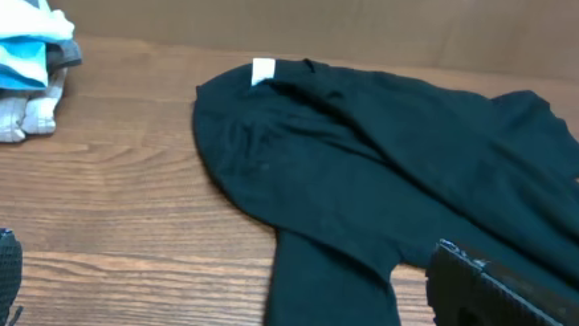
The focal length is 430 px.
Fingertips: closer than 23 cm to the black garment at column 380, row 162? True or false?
False
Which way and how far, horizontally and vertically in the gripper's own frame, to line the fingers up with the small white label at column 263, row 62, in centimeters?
Right: 4.1 cm / down: 11.9 cm
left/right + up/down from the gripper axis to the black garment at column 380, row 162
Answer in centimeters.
Right: 14.8 cm / down: 16.5 cm
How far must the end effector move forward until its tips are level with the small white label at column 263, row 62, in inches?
16.8 in
